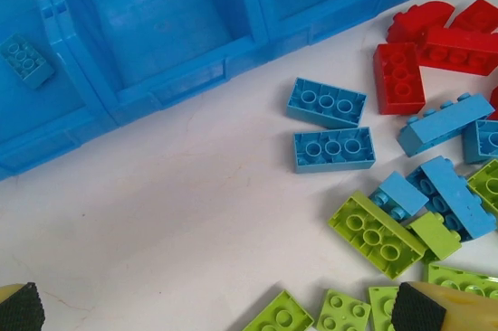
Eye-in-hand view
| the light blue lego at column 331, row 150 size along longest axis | 6.4 centimetres |
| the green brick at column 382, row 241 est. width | 3.6 centimetres |
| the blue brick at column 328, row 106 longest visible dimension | 6.3 centimetres |
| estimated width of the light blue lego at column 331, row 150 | 3.5 centimetres |
